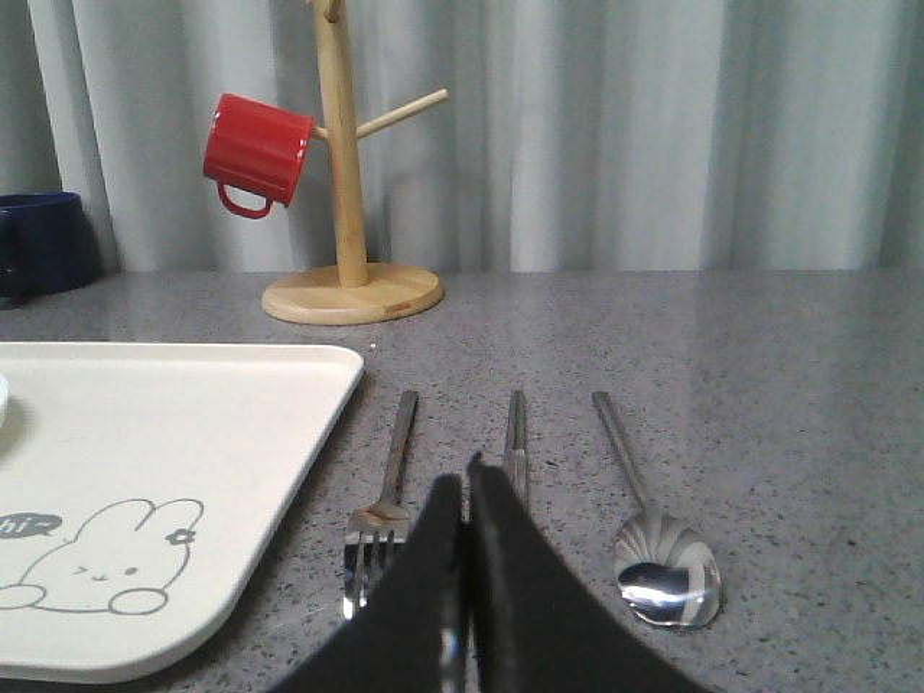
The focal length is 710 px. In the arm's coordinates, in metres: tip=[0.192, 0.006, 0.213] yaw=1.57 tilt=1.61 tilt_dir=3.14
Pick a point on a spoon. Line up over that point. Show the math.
Spoon: pixel (669, 578)
Going straight down, the gripper lands: below the image
Offset right in the image ~ 0.066 m
Offset up in the image ~ 0.112 m
Image right, in the arm's axes = (cos(yaw), sin(yaw)) = (cos(1.57), sin(1.57)) = (0.001, 1.000)
Image up, in the arm's axes = (-sin(yaw), cos(yaw)) = (-1.000, 0.001)
Move = offset right * image right + offset up * image up = 0.066 * (0.001, 1.000) + 0.112 * (-1.000, 0.001) = (-0.112, 0.066) m
Goal = tip + move = (0.192, 0.006) + (-0.112, 0.066) = (0.080, 0.072) m
Length of the move = sqrt((-0.112)**2 + 0.066**2) = 0.130 m
Already lined up (within 0.02 m)? 0.130 >= 0.02, so no
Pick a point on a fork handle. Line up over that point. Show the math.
Fork handle: pixel (409, 397)
Going straight down, the gripper lands: below the image
Offset right in the image ~ -0.037 m
Offset up in the image ~ 0.277 m
Image right, in the arm's axes = (cos(yaw), sin(yaw)) = (cos(1.57), sin(1.57)) = (0.001, 1.000)
Image up, in the arm's axes = (-sin(yaw), cos(yaw)) = (-1.000, 0.001)
Move = offset right * image right + offset up * image up = -0.037 * (0.001, 1.000) + 0.277 * (-1.000, 0.001) = (-0.277, -0.037) m
Goal = tip + move = (0.192, 0.006) + (-0.277, -0.037) = (-0.085, -0.031) m
Length of the move = sqrt((-0.277)**2 + (-0.037)**2) = 0.279 m
Already lined up (within 0.02 m)? 0.279 >= 0.02, so no
